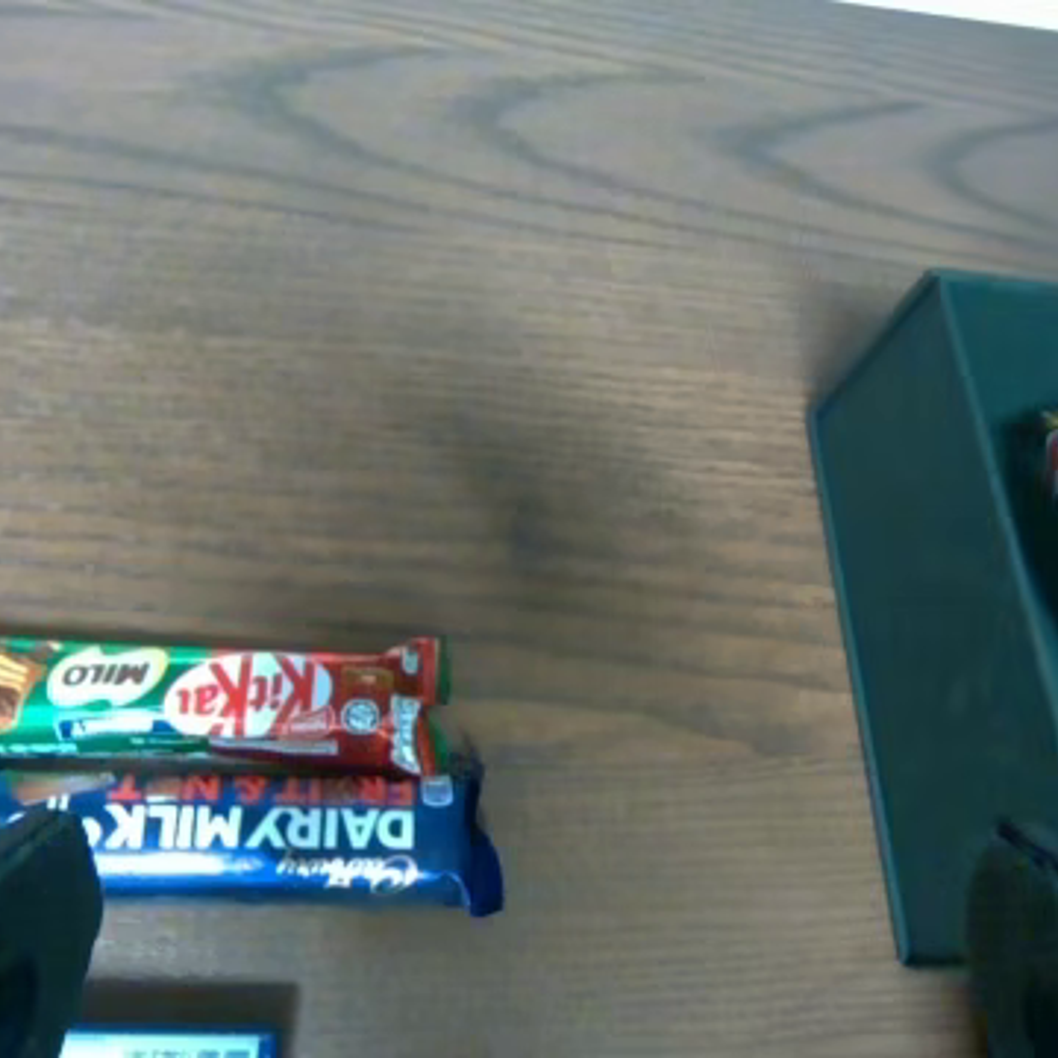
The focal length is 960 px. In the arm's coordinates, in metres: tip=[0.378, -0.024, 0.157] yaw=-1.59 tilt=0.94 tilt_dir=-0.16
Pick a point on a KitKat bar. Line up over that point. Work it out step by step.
KitKat bar: at (4, 695)
Going straight down, the gripper lands at: (393, 956)
Gap right in the picture: about -0.100 m
Gap up in the picture: about 0.055 m
Picture right, in the arm's axes = (cos(yaw), sin(yaw)) = (cos(-1.59), sin(-1.59)) = (-0.019, -1.000)
Picture up, in the arm's axes = (-sin(yaw), cos(yaw)) = (1.000, -0.019)
Move = gap right * picture right + gap up * picture up = -0.100 * (-0.019, -1.000) + 0.055 * (1.000, -0.019) = (0.057, 0.099) m
New position = tip + move = (0.378, -0.024) + (0.057, 0.099) = (0.435, 0.075) m
Distance to move = sqrt(0.057^2 + 0.099^2) = 0.114 m
Lined up already (within 0.02 m)? 0.114 >= 0.02, so no
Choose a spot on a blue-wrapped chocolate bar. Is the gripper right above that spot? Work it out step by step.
Blue-wrapped chocolate bar: at (324, 839)
Going straight down, the gripper lands at: (393, 956)
Gap right in the picture: about -0.020 m
Gap up in the picture: about 0.025 m
Picture right, in the arm's axes = (cos(yaw), sin(yaw)) = (cos(-1.59), sin(-1.59)) = (-0.019, -1.000)
Picture up, in the arm's axes = (-sin(yaw), cos(yaw)) = (1.000, -0.019)
Move = gap right * picture right + gap up * picture up = -0.020 * (-0.019, -1.000) + 0.025 * (1.000, -0.019) = (0.025, 0.020) m
New position = tip + move = (0.378, -0.024) + (0.025, 0.020) = (0.403, -0.004) m
Distance to move = sqrt(0.025^2 + 0.020^2) = 0.032 m
Lined up (within 0.02 m)? 0.032 >= 0.02, so no
